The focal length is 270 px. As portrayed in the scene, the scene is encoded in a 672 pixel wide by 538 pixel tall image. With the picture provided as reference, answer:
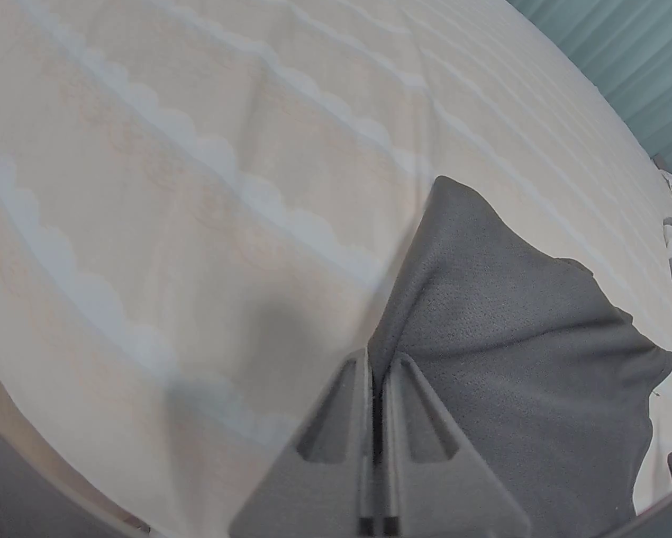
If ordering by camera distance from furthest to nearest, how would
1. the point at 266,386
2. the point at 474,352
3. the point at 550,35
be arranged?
the point at 550,35, the point at 474,352, the point at 266,386

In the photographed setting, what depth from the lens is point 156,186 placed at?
10.1 cm

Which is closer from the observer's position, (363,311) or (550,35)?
(363,311)

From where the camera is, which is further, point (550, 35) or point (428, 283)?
point (550, 35)

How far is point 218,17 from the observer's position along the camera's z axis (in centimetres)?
13.5

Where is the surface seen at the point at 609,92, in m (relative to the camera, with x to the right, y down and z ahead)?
(1.408, -0.860, 0.782)

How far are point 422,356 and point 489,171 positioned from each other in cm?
15.0

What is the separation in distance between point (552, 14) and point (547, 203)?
1456mm

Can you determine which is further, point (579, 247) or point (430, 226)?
point (579, 247)

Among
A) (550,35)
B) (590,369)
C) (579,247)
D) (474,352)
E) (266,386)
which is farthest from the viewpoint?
(550,35)

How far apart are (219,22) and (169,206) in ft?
0.464

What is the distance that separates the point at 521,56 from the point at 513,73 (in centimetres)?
14.0

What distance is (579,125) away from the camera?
31.9 cm

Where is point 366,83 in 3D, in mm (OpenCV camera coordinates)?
(18, -128, 163)

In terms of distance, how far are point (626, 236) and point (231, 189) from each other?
46.8cm

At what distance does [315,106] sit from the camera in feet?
0.473

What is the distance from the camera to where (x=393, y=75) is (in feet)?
0.571

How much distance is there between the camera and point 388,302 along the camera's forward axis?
4.71 inches

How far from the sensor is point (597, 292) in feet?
0.525

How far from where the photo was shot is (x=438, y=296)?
0.125 m

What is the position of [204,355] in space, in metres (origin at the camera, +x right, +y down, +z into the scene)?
(-0.046, 0.031, 0.094)

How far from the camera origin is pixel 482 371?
0.120m

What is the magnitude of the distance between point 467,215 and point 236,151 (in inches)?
4.98
